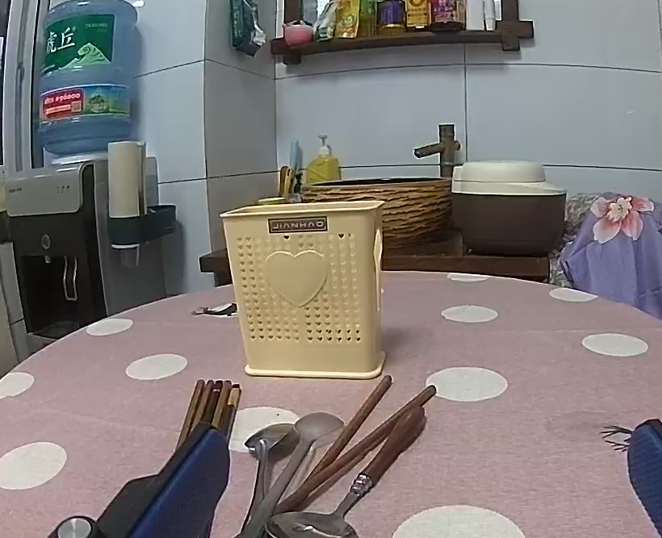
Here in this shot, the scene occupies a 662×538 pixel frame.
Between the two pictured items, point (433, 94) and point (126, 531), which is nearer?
point (126, 531)

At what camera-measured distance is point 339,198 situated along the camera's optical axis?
1.075 m

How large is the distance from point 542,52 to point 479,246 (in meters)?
0.711

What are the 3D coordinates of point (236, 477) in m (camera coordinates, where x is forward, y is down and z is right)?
(0.311, 0.139, -0.068)

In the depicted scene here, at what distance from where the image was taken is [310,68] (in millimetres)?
1481

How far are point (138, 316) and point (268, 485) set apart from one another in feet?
1.584

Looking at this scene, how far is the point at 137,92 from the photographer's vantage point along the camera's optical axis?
1230 mm

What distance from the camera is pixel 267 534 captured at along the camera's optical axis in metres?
0.243

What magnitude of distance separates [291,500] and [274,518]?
0.029 metres

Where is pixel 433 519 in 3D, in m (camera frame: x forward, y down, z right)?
(0.252, 0.142, 0.053)

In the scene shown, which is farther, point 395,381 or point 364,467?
point 395,381

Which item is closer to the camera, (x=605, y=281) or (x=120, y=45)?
(x=605, y=281)

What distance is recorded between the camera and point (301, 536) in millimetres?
227

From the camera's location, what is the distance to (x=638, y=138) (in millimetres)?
1199

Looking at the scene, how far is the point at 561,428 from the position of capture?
1.060ft

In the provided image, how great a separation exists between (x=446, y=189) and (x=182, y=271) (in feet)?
2.333

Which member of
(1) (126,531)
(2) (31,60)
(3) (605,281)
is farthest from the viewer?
(2) (31,60)

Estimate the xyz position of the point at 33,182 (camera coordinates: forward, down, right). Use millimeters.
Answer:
(1036, -207, -733)

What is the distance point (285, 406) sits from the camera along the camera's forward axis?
1.347ft

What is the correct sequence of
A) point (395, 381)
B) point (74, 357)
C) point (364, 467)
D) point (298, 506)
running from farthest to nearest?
point (74, 357)
point (395, 381)
point (364, 467)
point (298, 506)

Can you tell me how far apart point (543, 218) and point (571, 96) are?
1.936 ft

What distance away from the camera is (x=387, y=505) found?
0.270 metres

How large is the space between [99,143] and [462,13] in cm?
101.3
